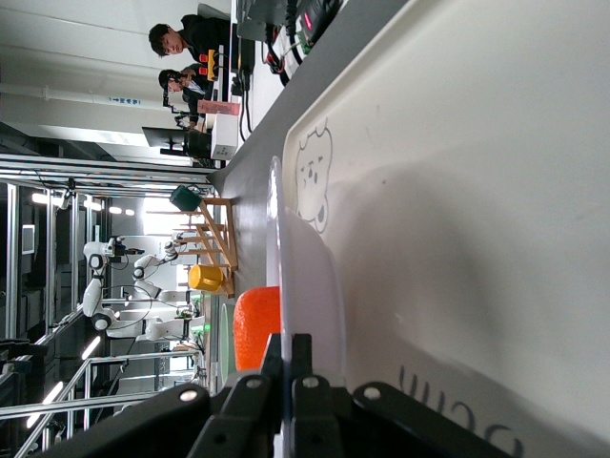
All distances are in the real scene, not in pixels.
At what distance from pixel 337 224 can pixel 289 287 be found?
124 millimetres

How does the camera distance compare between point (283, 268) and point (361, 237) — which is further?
point (361, 237)

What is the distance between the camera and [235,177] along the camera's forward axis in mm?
1002

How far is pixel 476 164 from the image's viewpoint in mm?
145

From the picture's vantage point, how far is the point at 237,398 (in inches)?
4.32

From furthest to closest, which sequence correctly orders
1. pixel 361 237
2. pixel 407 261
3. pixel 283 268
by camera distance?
pixel 361 237
pixel 407 261
pixel 283 268

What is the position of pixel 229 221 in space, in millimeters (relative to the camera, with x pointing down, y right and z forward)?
(-25, -225, 1060)

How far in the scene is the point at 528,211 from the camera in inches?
4.78

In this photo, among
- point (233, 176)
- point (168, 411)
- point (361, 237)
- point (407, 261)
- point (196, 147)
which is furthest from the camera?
point (196, 147)

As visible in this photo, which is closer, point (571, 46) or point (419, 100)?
point (571, 46)

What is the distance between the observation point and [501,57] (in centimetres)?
13.5

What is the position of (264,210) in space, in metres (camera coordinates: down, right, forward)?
(-0.033, -0.071, 0.608)

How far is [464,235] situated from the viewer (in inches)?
5.88

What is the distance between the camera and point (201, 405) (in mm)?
108

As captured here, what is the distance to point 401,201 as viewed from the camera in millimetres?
197

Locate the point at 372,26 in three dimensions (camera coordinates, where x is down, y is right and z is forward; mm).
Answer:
(-139, 44, 250)

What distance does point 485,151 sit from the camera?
14.1 centimetres

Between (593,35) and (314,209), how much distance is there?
254 millimetres

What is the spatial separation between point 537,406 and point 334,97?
25.0 centimetres

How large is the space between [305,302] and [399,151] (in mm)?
97

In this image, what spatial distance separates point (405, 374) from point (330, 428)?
109 mm

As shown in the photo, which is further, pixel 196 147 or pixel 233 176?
pixel 196 147

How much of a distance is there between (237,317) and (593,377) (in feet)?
0.57
